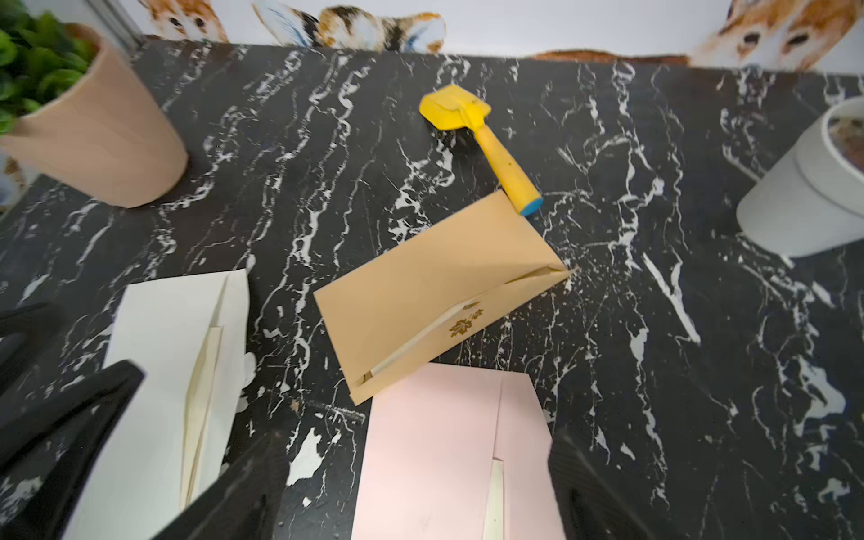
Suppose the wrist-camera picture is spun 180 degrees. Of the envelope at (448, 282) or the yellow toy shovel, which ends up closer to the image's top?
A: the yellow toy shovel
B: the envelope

B

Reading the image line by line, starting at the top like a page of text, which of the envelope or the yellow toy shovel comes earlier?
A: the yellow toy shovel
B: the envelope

A

